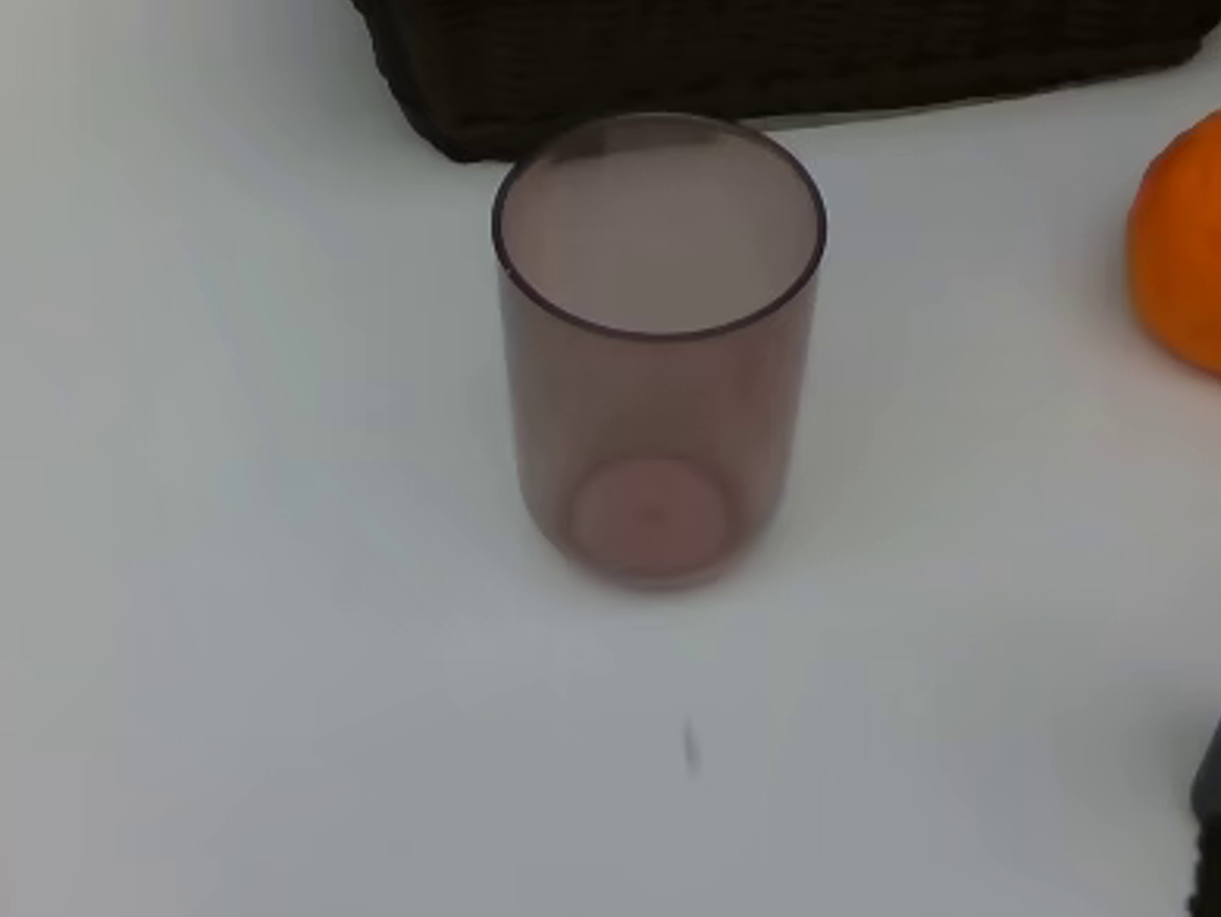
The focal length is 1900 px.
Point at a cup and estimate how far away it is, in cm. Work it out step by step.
Position in the image: (659, 236)
Endpoints: (603, 573), (678, 116)
Apparent size = √((678 - 603)² + (573 - 116)²) = 463 px
True size ≈ 10.9 cm
Depth = focal length · true size / apparent size = 1900 · 10.9 / 463 = 44.7 cm
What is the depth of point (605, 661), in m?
0.44
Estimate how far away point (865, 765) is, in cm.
42.5
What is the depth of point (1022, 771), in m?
0.42
